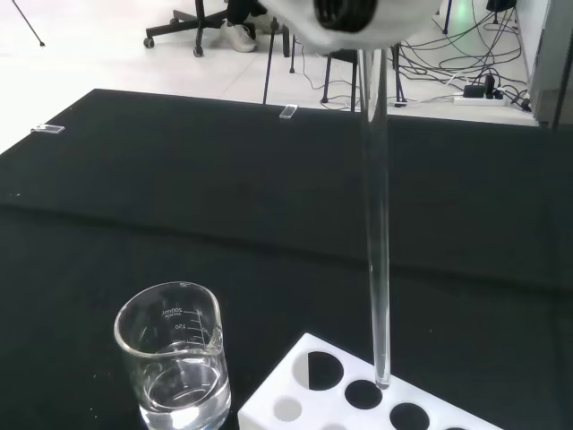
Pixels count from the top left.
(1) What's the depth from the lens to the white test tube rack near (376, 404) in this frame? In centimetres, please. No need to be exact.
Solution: Around 31 cm.
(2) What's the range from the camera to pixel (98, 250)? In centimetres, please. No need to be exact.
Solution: Somewhere near 57 cm.
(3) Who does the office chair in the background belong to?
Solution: I can't tell from the photo who owns it.
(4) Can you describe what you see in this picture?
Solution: A clear glass rod hangs upright above a white rack with round holes, beside a glass beaker holding some clear liquid on a black-covered table, with chair legs and tangled cables on the floor behind.
